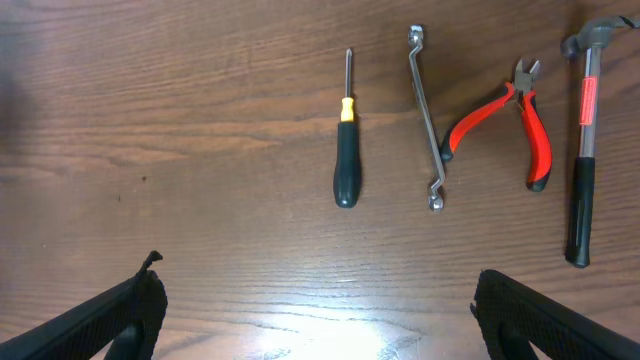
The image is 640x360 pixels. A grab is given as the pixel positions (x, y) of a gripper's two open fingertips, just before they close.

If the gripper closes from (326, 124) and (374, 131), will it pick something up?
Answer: Yes

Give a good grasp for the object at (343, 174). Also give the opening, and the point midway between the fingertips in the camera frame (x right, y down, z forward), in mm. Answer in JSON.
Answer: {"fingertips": [[326, 152], [371, 154]], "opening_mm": 41, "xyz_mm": [29, -23, 296]}

